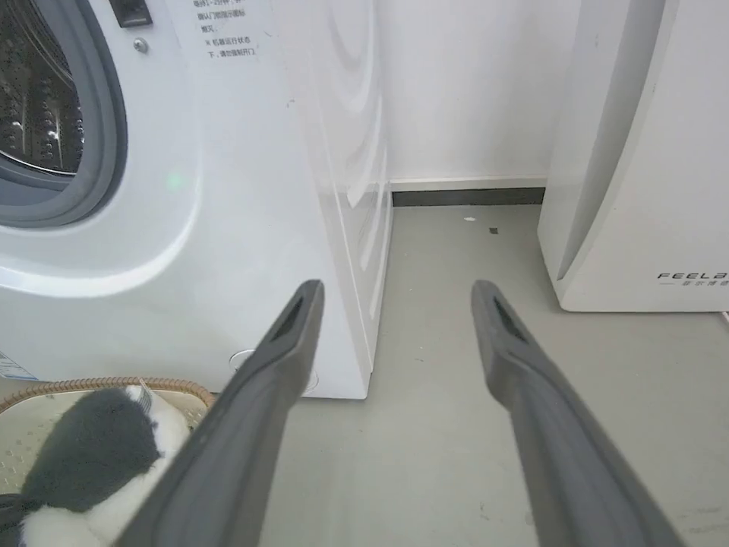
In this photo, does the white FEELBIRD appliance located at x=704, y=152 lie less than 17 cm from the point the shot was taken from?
no

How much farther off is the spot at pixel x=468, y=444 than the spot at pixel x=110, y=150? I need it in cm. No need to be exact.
17 cm

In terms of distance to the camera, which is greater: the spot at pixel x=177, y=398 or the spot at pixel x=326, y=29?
the spot at pixel x=177, y=398

